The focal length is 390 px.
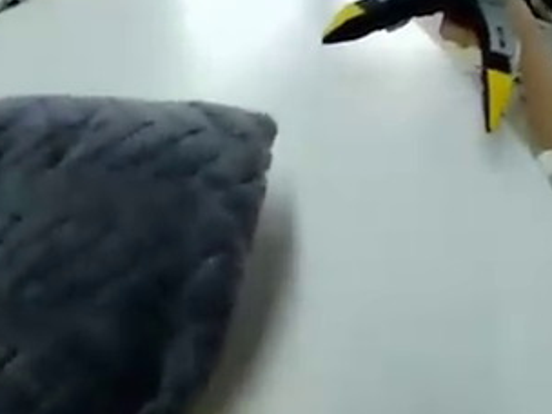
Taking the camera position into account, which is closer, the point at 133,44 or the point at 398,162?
the point at 398,162

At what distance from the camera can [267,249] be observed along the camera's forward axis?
193 mm

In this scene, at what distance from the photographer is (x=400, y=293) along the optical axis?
0.176 meters

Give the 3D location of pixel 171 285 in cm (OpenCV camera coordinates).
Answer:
(-3.6, 2.8, 12.8)

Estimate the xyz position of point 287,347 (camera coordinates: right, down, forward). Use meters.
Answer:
(0.007, 0.059, 0.155)

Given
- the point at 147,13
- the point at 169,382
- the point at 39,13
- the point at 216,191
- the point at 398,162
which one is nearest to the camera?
the point at 169,382

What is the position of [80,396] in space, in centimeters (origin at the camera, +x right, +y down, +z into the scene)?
(-6.1, 6.2, 10.2)

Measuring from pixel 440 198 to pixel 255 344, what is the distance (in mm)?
145

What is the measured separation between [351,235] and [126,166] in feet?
0.389

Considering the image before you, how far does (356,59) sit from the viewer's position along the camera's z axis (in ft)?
1.197

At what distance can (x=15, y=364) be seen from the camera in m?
0.097

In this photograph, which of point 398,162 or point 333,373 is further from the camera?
point 398,162

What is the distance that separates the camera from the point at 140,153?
14.4 centimetres

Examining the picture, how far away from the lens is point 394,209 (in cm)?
21.5

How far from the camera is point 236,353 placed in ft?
0.500

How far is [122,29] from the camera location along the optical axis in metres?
0.475

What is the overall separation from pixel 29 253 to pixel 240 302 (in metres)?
0.095

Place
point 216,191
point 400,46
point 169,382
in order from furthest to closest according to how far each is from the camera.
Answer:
point 400,46 → point 216,191 → point 169,382

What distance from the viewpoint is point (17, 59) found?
0.457 meters

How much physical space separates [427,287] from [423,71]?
0.259m

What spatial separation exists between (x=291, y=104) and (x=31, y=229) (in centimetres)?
22.1

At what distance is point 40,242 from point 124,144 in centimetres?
5.2

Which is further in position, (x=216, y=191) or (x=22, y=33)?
(x=22, y=33)
